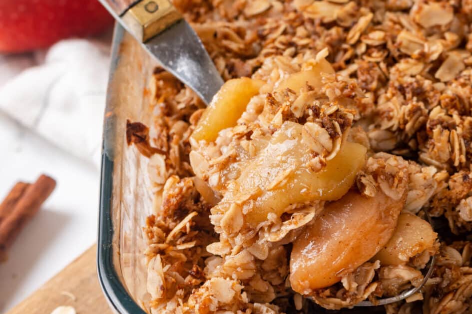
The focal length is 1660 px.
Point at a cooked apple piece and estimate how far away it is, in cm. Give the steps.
Location: (293, 177)
Edges: (238, 192), (365, 158)
Apparent span = sqrt((365 - 238)^2 + (192 - 158)^2) = 131 px
Physical span: about 3.5 cm
Depth = focal length * physical span / apparent span = 1660 * 3.5 / 131 = 44.4 cm
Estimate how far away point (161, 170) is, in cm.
48.7
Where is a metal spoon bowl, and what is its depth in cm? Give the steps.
Location: (401, 293)
Edges: (353, 308), (434, 264)
Apparent span = sqrt((434 - 353)^2 + (308 - 264)^2) = 92 px
Physical span: about 2.5 cm
Depth = focal length * physical span / apparent span = 1660 * 2.5 / 92 = 45.1 cm
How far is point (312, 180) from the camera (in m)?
0.444
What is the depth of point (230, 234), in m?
0.446
